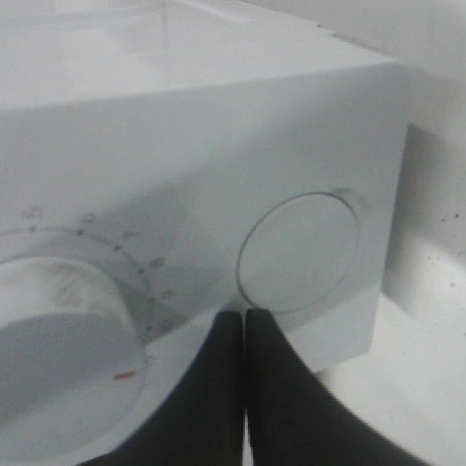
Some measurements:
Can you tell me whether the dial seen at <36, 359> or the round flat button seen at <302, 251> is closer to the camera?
The dial

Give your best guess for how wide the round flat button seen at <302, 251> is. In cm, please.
3 centimeters

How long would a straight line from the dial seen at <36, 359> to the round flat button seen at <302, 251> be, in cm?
7 centimeters

